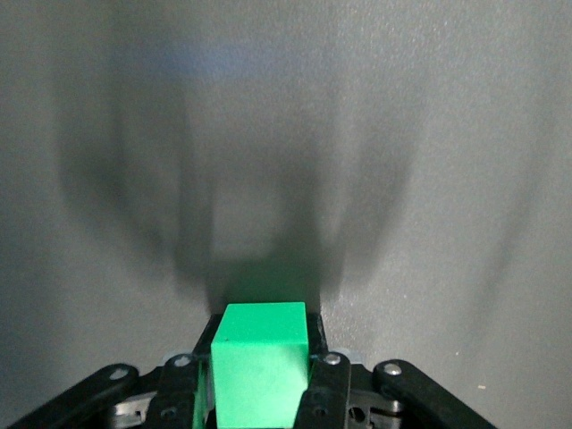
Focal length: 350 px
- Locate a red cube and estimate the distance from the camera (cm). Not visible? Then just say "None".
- None
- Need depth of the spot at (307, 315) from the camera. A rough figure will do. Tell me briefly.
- About 16 centimeters from the camera.
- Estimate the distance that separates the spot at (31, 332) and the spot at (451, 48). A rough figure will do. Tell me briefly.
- Close to 22 centimeters.
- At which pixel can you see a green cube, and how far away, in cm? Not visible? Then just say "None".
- (261, 362), 12 centimeters
